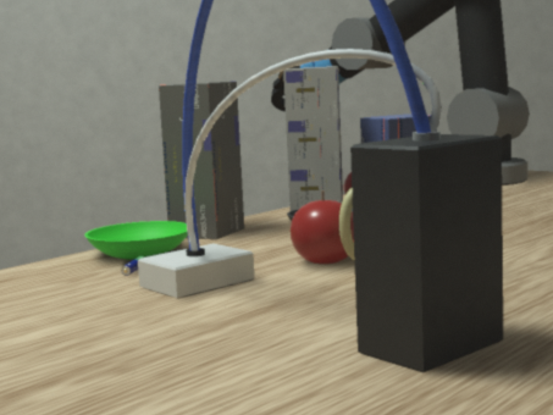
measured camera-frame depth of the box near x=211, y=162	0.98 m.
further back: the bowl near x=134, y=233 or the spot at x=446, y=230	The bowl near x=134, y=233.
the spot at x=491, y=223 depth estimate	0.56 m.
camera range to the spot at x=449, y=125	1.37 m.
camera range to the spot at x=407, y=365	0.54 m.
